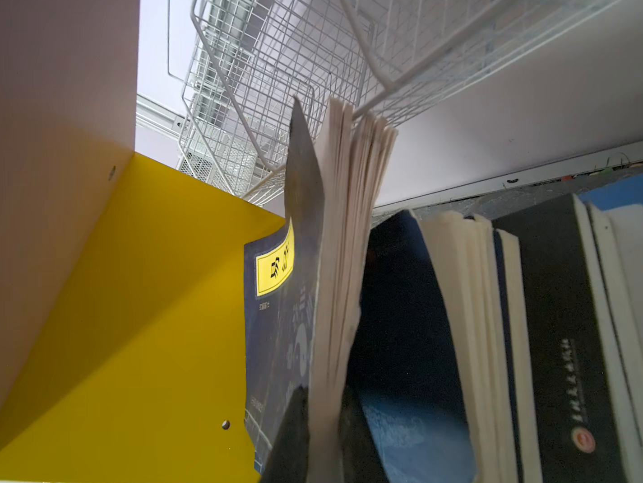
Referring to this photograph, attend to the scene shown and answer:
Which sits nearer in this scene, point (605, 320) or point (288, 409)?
point (288, 409)

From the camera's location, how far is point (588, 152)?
346 mm

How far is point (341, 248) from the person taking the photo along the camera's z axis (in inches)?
3.40

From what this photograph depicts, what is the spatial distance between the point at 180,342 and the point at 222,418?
61 millimetres

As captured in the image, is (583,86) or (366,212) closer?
(366,212)

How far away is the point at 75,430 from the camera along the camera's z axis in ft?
0.604

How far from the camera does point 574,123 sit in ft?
1.036

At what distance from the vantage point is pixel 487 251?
0.126m

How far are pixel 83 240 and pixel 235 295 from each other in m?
0.109

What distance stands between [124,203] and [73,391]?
0.117 metres

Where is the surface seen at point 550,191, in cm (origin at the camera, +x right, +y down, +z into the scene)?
(26.6, -5.4, 35.1)

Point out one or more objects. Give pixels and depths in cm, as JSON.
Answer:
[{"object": "yellow title label", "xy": [275, 265], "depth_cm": 15.9}]

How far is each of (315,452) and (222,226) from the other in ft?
0.690

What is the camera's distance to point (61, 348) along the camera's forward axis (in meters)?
0.188

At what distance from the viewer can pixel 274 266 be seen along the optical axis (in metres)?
0.161

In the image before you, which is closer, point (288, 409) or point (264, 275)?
point (288, 409)

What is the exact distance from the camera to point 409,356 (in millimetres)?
104

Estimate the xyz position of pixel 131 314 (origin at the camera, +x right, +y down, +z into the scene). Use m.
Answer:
(-0.132, 0.047, 0.212)
